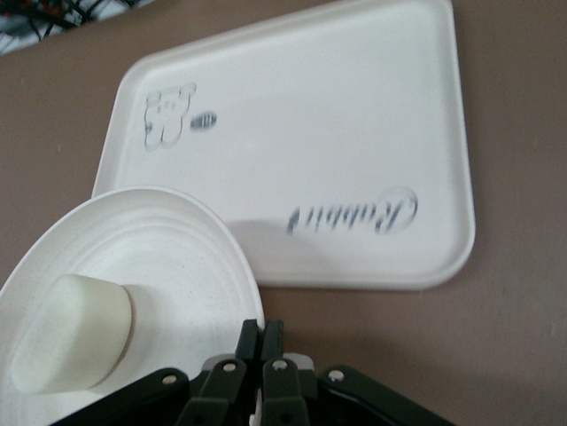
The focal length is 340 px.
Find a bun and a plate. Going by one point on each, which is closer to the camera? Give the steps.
Bun: pixel (76, 333), depth ~ 18.0 cm
Plate: pixel (167, 266), depth ~ 20.9 cm
Comparison: 18.0 < 20.9
Closer: bun
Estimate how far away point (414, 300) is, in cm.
19.8
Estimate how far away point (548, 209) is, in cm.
18.8
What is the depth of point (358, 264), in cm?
21.0
